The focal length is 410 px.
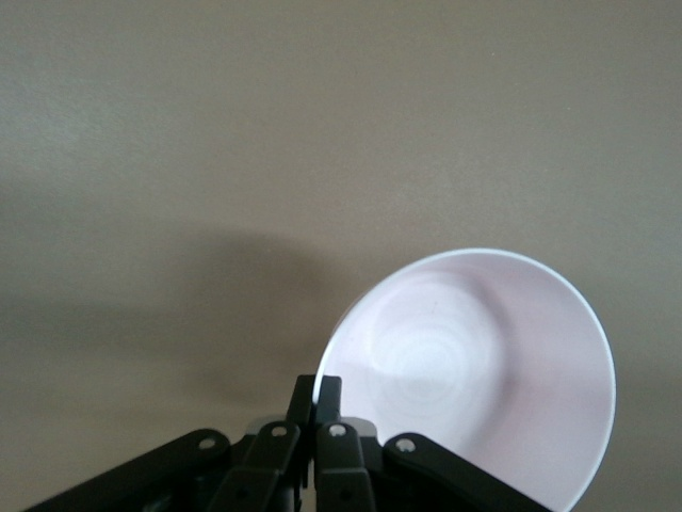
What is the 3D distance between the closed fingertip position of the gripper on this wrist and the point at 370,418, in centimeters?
3.6

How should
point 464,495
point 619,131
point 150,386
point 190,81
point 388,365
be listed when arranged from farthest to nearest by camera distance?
point 619,131
point 150,386
point 190,81
point 388,365
point 464,495

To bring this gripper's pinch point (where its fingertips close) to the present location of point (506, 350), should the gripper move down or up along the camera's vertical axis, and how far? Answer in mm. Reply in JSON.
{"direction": "up", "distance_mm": 20}

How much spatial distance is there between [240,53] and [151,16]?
0.185 feet

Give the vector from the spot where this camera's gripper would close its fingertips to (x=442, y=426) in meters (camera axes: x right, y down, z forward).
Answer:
(0.058, 0.018, 0.035)

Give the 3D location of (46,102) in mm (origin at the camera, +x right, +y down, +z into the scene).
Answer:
(-182, -96, 251)

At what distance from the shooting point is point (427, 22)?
0.288 meters

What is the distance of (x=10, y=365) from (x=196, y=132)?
194mm

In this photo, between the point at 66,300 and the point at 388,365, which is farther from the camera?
the point at 66,300

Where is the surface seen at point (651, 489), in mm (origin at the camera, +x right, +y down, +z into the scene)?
(281, 209, 376)

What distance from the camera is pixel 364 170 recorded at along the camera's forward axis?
293 mm

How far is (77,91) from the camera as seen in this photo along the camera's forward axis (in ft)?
0.830

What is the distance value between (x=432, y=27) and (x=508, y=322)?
0.715ft

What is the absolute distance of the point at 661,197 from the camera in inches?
13.45

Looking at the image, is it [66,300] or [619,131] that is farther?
[619,131]

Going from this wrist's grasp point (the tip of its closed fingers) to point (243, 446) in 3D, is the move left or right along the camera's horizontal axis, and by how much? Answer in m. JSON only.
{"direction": "left", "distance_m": 0.019}

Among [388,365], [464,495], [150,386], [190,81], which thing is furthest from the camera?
[150,386]

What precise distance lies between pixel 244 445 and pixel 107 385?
211mm

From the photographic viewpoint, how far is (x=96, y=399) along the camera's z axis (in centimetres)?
27.9

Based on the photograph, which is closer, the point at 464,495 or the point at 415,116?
the point at 464,495

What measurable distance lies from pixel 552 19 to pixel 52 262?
389 mm

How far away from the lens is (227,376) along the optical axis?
29.3 centimetres

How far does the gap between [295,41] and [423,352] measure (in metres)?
0.216

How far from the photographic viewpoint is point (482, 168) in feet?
1.015

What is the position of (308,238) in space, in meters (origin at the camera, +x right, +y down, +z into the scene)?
(-0.025, -0.016, 0.292)

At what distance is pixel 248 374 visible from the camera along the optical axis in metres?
0.296

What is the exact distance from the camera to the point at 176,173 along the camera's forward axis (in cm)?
27.0
